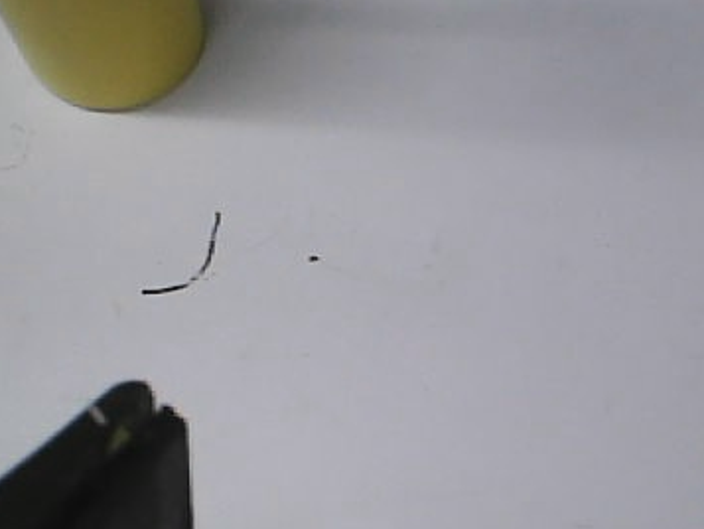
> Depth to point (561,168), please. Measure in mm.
Around 343 millimeters.
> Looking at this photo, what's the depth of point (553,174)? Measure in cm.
Somewhere near 34.2 centimeters.
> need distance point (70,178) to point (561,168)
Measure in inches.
roughly 6.8 inches
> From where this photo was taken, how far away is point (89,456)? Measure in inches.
Roughly 3.8 inches.
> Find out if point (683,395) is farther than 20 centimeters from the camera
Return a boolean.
true
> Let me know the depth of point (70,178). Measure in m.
Around 0.342 meters.
